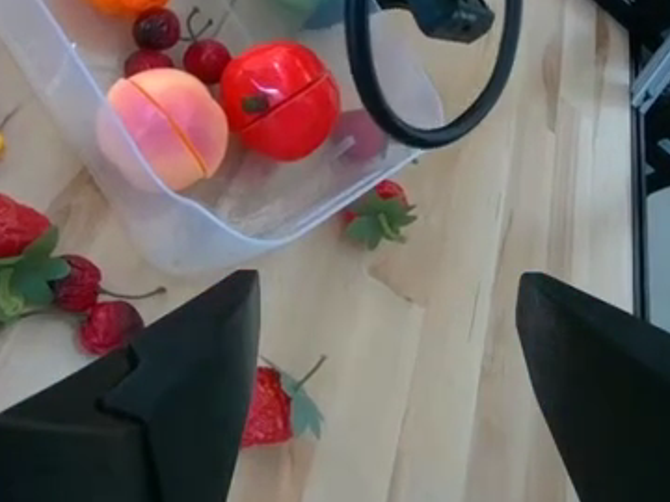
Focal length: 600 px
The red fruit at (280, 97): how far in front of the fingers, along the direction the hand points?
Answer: Along where the gripper points, the separation between its tips and the red fruit at (280, 97) is 18.0cm.
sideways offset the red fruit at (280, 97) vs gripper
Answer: The TCP must translate sideways to align with the red fruit at (280, 97), by 3.7cm to the left.
